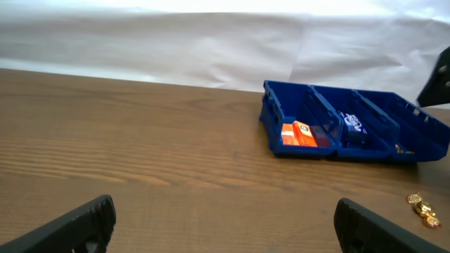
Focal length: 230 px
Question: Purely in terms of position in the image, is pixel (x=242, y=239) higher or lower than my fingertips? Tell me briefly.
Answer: Pixel (x=242, y=239) is lower in the image.

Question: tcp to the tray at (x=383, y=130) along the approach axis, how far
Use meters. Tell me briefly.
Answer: 0.294 m along the approach axis.

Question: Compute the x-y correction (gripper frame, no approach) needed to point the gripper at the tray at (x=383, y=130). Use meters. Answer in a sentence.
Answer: Shift 0.264 m right and 0.106 m down.

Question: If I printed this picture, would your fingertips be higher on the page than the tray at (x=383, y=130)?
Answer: No.

